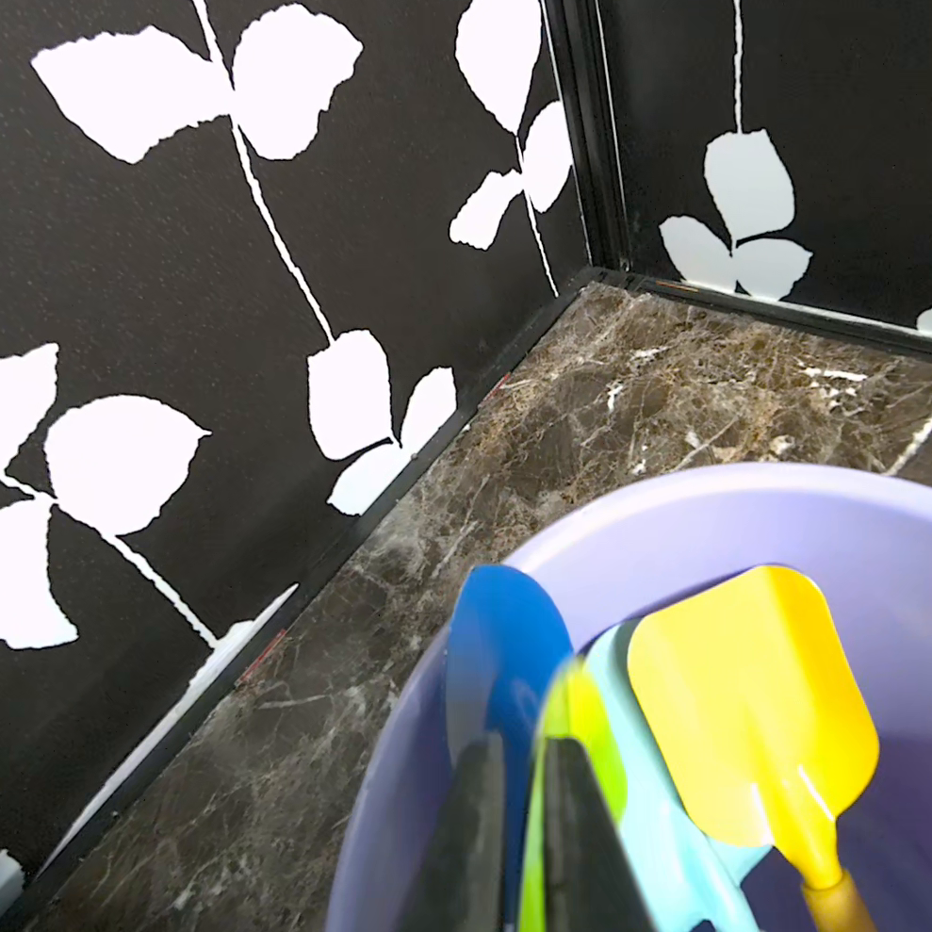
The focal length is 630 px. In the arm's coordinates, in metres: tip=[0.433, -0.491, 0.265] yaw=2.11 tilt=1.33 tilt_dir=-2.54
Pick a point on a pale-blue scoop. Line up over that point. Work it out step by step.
Pale-blue scoop: pixel (661, 797)
Where the gripper would land: below the image
Offset right in the image ≈ 0.012 m
Offset up in the image ≈ 0.034 m
Image right, in the arm's axes = (cos(yaw), sin(yaw)) = (cos(2.11), sin(2.11)) = (-0.513, 0.858)
Image up, in the arm's axes = (-sin(yaw), cos(yaw)) = (-0.858, -0.513)
Move = offset right × image right + offset up × image up = 0.012 × (-0.513, 0.858) + 0.034 × (-0.858, -0.513) = (-0.035, -0.007) m
Goal = tip + move = (0.433, -0.491) + (-0.035, -0.007) = (0.398, -0.498) m
Distance to move = √((-0.035)² + (-0.007)²) = 0.036 m
Lined up to begin with (within 0.02 m)? 0.036 ≥ 0.02, so no
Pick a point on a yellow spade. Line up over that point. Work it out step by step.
Yellow spade: pixel (748, 701)
Where the gripper would land: below the image
Offset right in the image ≈ 0.044 m
Offset up in the image ≈ 0.053 m
Image right, in the arm's axes = (cos(yaw), sin(yaw)) = (cos(2.11), sin(2.11)) = (-0.513, 0.858)
Image up, in the arm's axes = (-sin(yaw), cos(yaw)) = (-0.858, -0.513)
Move = offset right × image right + offset up × image up = 0.044 × (-0.513, 0.858) + 0.053 × (-0.858, -0.513) = (-0.068, 0.011) m
Goal = tip + move = (0.433, -0.491) + (-0.068, 0.011) = (0.365, -0.480) m
Distance to move = √((-0.068)² + 0.011²) = 0.069 m
Lined up to begin with (within 0.02 m)? 0.069 ≥ 0.02, so no
